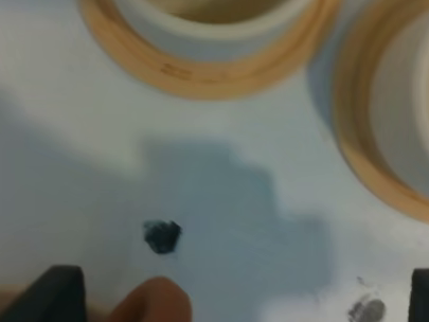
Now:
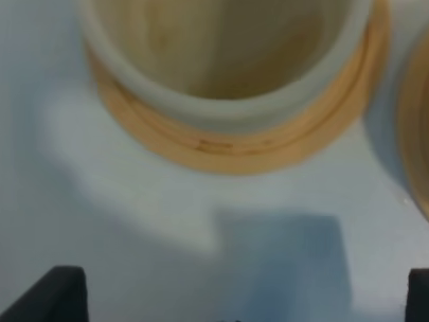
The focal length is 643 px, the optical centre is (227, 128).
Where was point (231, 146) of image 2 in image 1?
[192, 72]
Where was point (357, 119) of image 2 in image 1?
[302, 67]
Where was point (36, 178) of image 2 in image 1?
[14, 72]
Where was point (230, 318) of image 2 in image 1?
[166, 218]
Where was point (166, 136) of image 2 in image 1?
[137, 53]
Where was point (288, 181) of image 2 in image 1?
[236, 110]
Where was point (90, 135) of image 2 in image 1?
[69, 42]
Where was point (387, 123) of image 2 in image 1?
[326, 74]
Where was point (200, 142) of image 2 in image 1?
[166, 64]
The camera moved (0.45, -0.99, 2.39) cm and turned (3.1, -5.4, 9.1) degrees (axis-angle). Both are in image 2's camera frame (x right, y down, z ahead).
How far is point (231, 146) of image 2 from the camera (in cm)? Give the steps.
In image 1: (192, 72)
Lens distortion: small
Corrected for the turn = (192, 72) rotated by (-3.1, 5.4, -9.1) degrees = (247, 108)
Shift in y = 108 - 146 = -38 px
Pixels from centre = 108 - 128 = -20 px
Depth = (focal length * move down - pixels from centre * move ahead) / shift = (643 * (-0.99) - (-20) * 2.39) / (-38) = (-636.57 - (-47.8)) / (-38) = -588.77 / (-38) = 15.5 cm
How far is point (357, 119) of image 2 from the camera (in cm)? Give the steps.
In image 1: (302, 67)
Lens distortion: small
Corrected for the turn = (302, 67) rotated by (-3.1, 5.4, -9.1) degrees = (356, 85)
Shift in y = 85 - 119 = -34 px
Pixels from centre = 85 - 128 = -43 px
Depth = (focal length * move down - pixels from centre * move ahead) / shift = (643 * (-0.99) - (-43) * 2.39) / (-34) = (-636.57 - (-102.77)) / (-34) = -533.8 / (-34) = 15.7 cm
